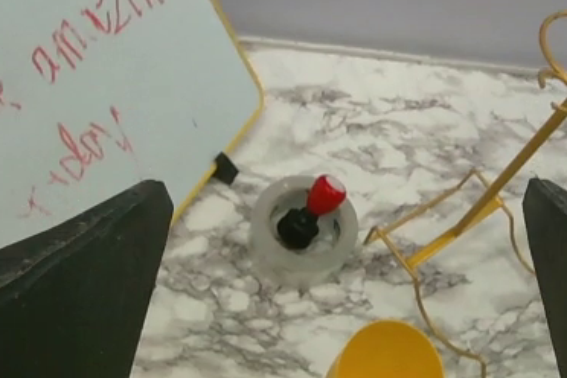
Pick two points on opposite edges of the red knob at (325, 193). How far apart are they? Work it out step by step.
Real size ~ 4.3 cm
Endpoints: (309, 210), (338, 181)
Apparent size = sqrt((338 - 309)**2 + (210 - 181)**2) = 41 px
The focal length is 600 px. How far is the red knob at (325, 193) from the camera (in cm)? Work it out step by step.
Distance = focal length * real size / apparent size = 600 * 4.3 / 41 = 62.9 cm
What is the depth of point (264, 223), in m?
0.60
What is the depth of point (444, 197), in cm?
73.0
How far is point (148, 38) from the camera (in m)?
0.56
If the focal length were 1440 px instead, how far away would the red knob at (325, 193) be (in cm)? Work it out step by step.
Distance = focal length * real size / apparent size = 1440 * 4.3 / 41 = 151.0 cm
